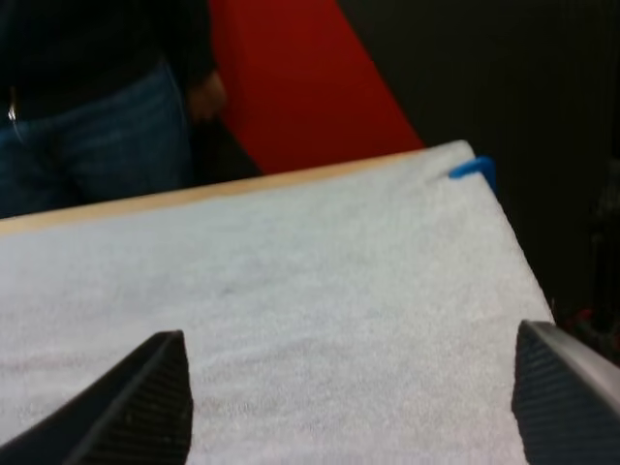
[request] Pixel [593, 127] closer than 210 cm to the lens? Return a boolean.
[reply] true
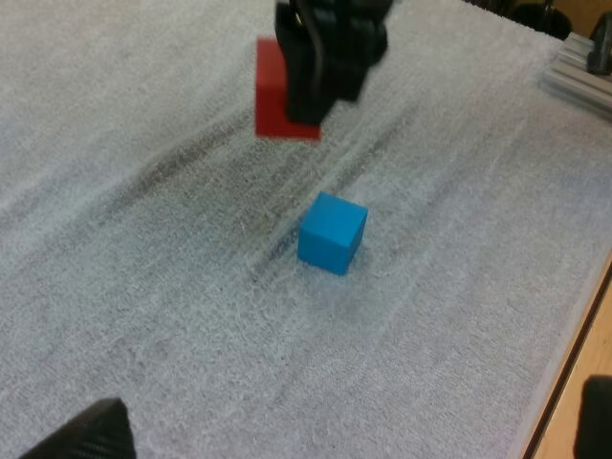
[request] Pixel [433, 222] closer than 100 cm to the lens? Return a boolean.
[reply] true
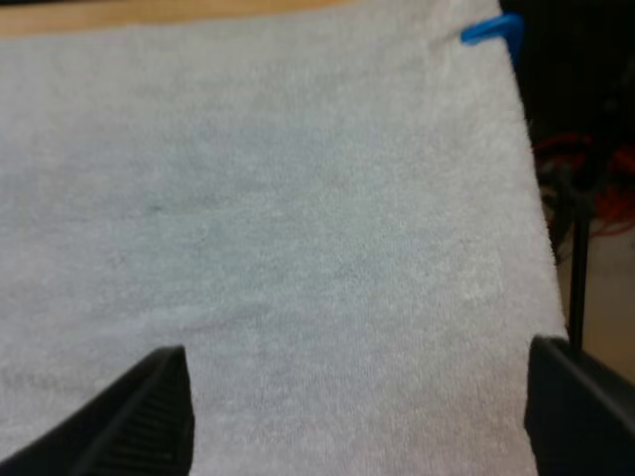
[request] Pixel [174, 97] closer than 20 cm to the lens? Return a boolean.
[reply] false
